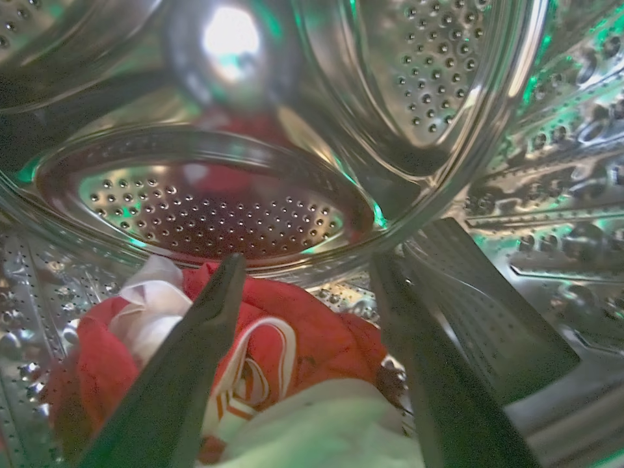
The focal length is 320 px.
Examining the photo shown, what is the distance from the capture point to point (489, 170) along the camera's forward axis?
299 millimetres

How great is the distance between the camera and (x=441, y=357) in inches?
2.72

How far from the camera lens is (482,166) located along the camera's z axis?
1.000 feet

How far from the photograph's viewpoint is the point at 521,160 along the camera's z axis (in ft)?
0.880

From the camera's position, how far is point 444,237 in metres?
0.293

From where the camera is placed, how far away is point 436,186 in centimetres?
33.7

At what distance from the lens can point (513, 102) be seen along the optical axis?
0.271 meters
